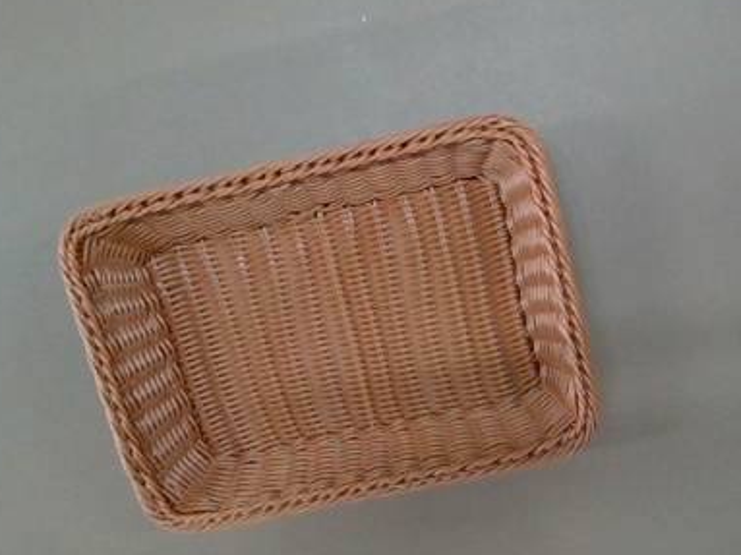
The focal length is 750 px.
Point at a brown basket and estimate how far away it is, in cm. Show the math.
Location: (347, 323)
Edge pixels: (99, 384), (572, 275)
Size in the image = √((572 − 99)² + (384 − 275)²) = 485 px
Real size ≈ 34.3 cm
Distance from the camera = focal length × real size ÷ size in the image = 750 × 34.3 ÷ 485 = 53.0 cm
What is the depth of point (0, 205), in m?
0.570
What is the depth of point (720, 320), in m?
0.579
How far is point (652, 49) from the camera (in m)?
0.545
